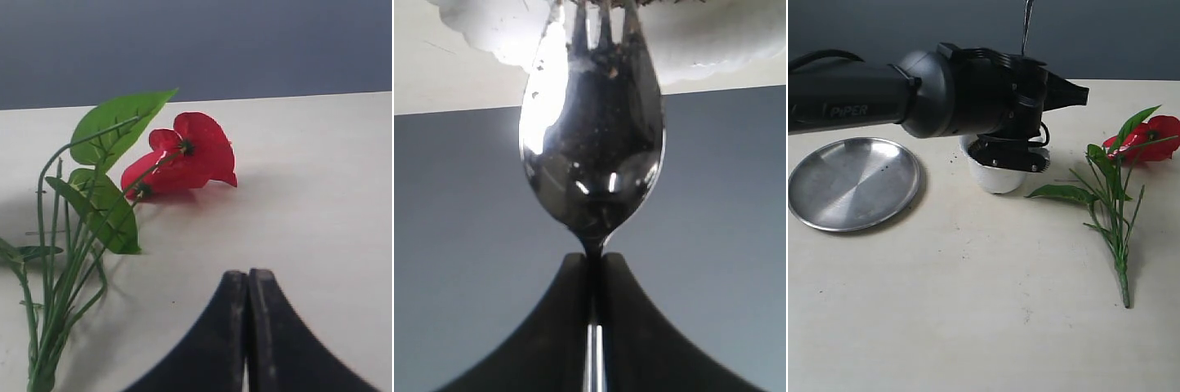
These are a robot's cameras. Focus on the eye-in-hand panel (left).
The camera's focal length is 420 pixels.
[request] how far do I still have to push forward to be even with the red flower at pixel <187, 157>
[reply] 298 millimetres or so.
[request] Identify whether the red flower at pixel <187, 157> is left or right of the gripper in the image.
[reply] Should be left.
